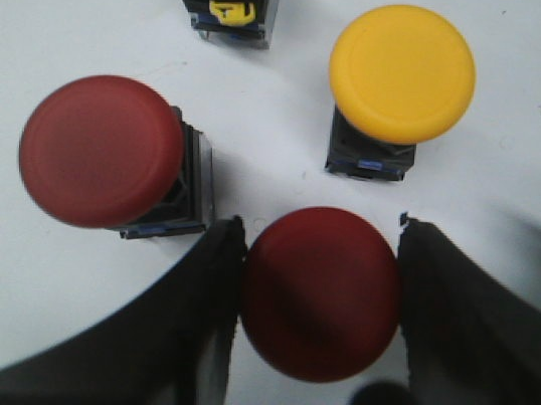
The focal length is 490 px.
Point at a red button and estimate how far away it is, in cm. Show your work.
Location: (320, 291)
Edges: (320, 207), (320, 382)
Size in pixels = 382 - 207 = 175 px
Physical size ~ 3.9 cm
Depth = focal length * physical size / size in pixels = 490 * 3.9 / 175 = 10.9 cm
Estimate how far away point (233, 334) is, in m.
0.114
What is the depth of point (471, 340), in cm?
7.9
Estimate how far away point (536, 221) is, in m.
0.195
